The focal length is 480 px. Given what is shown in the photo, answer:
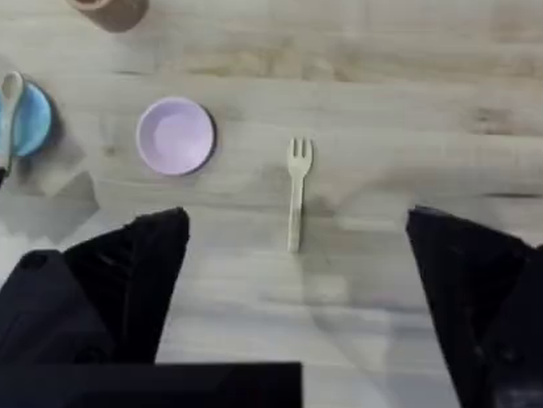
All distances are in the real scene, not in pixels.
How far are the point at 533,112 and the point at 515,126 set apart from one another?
0.067 feet

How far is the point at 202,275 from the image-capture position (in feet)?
1.620

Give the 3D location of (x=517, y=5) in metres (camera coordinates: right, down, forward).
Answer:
(0.240, -0.194, 0.453)

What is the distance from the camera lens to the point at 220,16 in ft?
1.620

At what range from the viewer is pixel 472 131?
458mm

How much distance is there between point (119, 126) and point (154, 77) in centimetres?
6.3

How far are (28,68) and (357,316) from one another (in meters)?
0.431

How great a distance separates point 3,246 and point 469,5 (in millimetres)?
538

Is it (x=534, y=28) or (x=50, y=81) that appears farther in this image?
(x=50, y=81)

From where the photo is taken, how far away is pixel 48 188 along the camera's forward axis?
51.7cm

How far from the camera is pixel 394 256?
46.7 centimetres

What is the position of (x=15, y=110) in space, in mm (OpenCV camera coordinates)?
(-262, -96, 503)

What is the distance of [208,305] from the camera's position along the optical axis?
493mm

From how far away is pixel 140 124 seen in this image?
1.616 feet

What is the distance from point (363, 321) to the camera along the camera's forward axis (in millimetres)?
472

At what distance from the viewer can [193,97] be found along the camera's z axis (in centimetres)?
49.7

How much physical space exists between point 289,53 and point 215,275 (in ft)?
0.776

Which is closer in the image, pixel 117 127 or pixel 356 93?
pixel 356 93

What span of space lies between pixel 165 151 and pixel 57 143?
0.119 metres

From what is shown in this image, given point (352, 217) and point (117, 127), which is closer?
point (352, 217)

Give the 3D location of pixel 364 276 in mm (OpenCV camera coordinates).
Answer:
(91, 71, 471)
